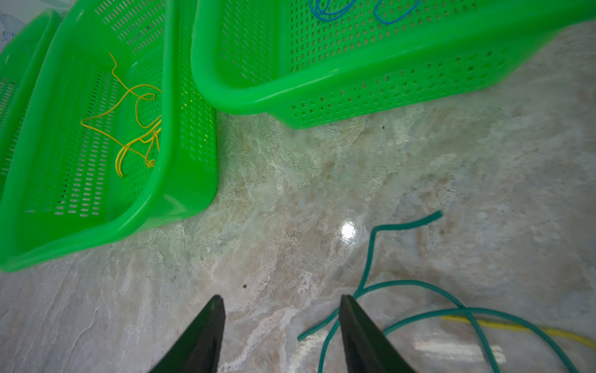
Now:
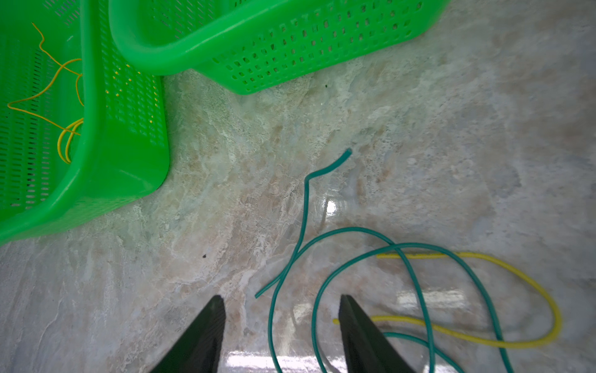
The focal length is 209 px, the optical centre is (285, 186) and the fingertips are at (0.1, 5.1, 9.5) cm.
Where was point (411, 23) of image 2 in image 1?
[487, 76]
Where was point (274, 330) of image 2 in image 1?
out of view
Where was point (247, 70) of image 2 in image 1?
[309, 110]
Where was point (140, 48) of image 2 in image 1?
[218, 87]
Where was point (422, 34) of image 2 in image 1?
[494, 85]
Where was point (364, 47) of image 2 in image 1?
[430, 94]
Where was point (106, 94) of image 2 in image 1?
[181, 125]
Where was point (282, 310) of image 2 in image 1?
[326, 360]
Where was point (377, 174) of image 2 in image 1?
[440, 224]
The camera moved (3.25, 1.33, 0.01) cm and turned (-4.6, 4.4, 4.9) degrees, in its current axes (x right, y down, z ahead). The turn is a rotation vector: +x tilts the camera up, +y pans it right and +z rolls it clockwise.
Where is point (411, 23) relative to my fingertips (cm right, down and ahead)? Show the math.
Same point in image 1: (487, 76)
Lens distortion: small
With the camera's turn undone = (487, 76) rotated by (4.6, -4.4, -4.9) degrees = (456, 46)
Disparity in x = 456 - 411 = 45 px
Pixels from centre = 456 - 285 = 171 px
Depth = (focal length · move right - pixels from centre · move ahead) / disparity = (209 · 3.25 - 171 · 0.01) / 45 = (679.25 - 1.71) / 45 = 677.54 / 45 = 15.1 cm
Right of the camera ≈ 9.3 cm
Down from the camera ≈ -11.0 cm
Offset = (right, down, depth) - fingertips = (9.3, -11.0, 15.1) - (0.1, 5.1, 9.5) = (9.2, -16.1, 5.6) cm
If I closed now, would that point be between the fingertips? no
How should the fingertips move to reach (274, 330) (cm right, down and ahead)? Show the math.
Same point in image 1: out of view, so can't triangulate
Depth by eye ≈ 17.6 cm
Right of the camera ≈ -0.8 cm
Down from the camera ≈ 11.3 cm
Offset = (right, down, depth) - fingertips = (-0.8, 11.3, 17.6) - (0.1, 5.1, 9.5) = (-0.9, 6.2, 8.1) cm
If I closed now, would that point be between the fingertips? no
